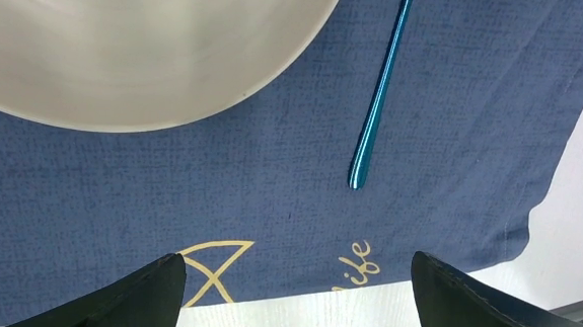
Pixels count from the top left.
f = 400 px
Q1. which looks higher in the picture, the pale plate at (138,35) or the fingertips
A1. The pale plate at (138,35) is higher in the picture.

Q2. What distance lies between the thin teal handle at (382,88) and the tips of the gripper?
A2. Around 11.7cm to the thin teal handle at (382,88).

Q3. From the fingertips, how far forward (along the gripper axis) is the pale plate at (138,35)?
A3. About 8.1cm.

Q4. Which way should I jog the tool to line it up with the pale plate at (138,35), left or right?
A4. Left, no doubt.

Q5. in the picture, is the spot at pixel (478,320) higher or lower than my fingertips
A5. In the picture, the spot at pixel (478,320) appears lower than the fingertips.

